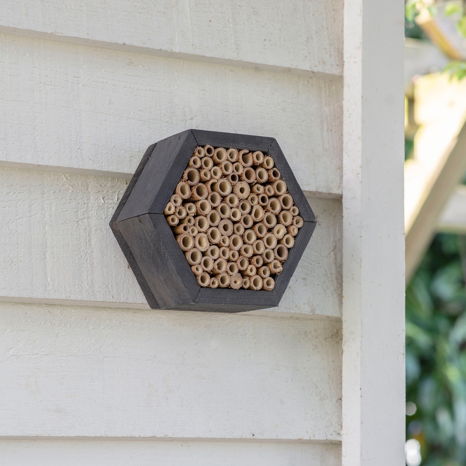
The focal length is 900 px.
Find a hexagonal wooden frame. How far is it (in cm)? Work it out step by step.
Location: (161, 241)
Edge pixels: (155, 145), (230, 311)
Apparent span = √((230 - 155)² + (311 - 145)²) = 182 px
True span ≈ 20.0 cm
Distance from the camera = focal length × true span / apparent span = 900 × 20.0 / 182 = 98.9 cm
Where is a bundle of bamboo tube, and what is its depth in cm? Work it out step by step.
Location: (234, 218)
Edge pixels: (210, 145), (253, 289)
Apparent span = √((253 - 210)² + (289 - 145)²) = 150 px
True span ≈ 16.5 cm
Distance from the camera = focal length × true span / apparent span = 900 × 16.5 / 150 = 99.0 cm
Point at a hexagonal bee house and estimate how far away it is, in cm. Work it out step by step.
Location: (213, 223)
Edge pixels: (111, 227), (314, 216)
Apparent span = √((314 - 111)² + (227 - 216)²) = 203 px
True span ≈ 22.3 cm
Distance from the camera = focal length × true span / apparent span = 900 × 22.3 / 203 = 98.9 cm
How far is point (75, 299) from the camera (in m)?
1.02
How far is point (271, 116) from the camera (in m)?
1.14
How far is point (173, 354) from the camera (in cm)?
106.3
